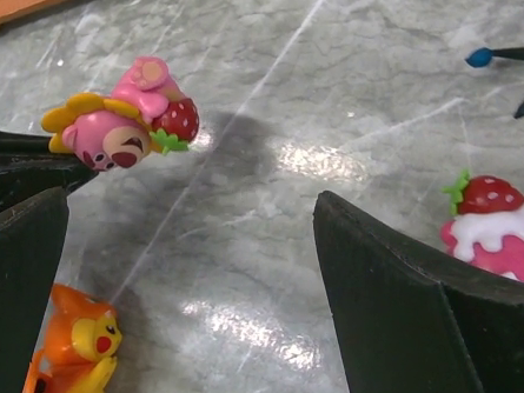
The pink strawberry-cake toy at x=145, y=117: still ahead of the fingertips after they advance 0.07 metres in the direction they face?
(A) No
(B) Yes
(A) No
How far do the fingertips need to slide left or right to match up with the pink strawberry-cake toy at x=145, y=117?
0.019 metres to the left
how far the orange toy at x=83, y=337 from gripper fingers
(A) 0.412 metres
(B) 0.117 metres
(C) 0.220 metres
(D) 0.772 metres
(B) 0.117 metres
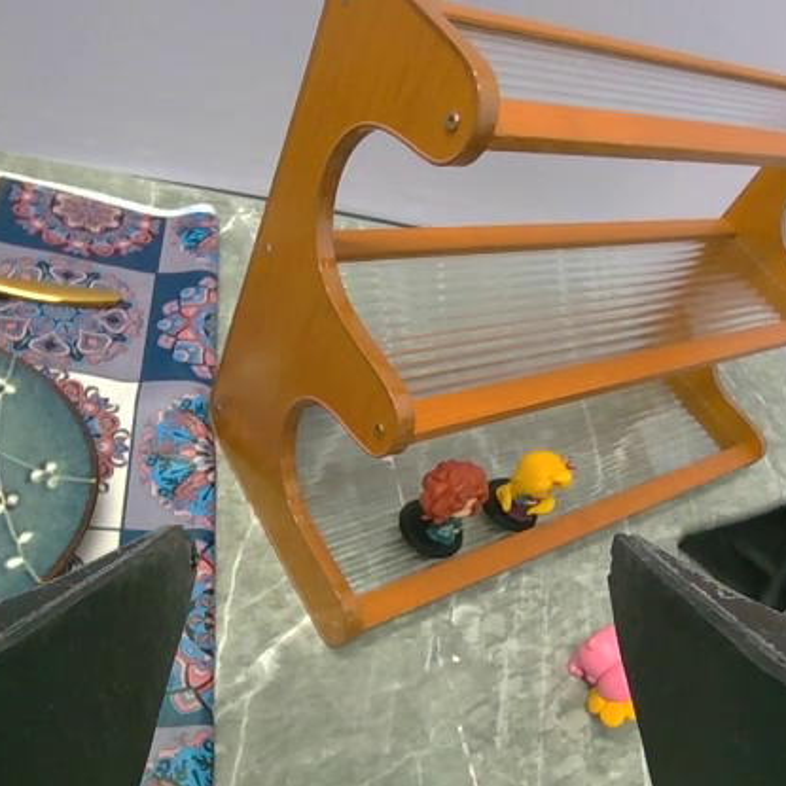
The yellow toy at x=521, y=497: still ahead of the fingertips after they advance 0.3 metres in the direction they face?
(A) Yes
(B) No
(B) No
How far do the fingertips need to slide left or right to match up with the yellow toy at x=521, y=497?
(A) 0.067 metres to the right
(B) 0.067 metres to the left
(A) 0.067 metres to the right
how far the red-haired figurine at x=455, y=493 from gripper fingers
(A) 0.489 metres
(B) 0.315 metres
(B) 0.315 metres
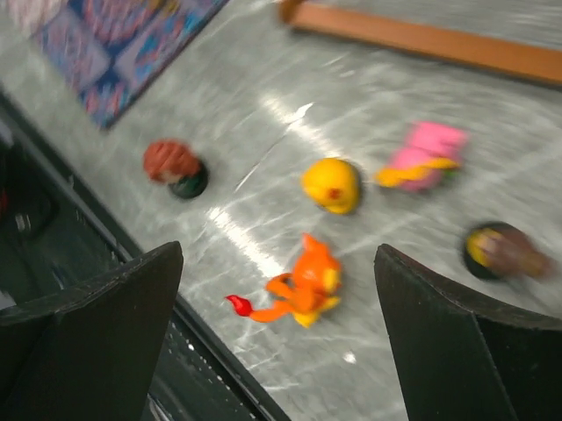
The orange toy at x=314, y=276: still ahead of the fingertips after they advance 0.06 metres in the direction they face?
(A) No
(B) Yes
(A) No
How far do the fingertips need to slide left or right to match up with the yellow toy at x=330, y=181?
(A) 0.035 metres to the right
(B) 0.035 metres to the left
(A) 0.035 metres to the right
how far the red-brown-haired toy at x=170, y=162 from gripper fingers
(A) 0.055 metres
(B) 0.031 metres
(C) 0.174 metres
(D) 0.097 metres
(C) 0.174 metres
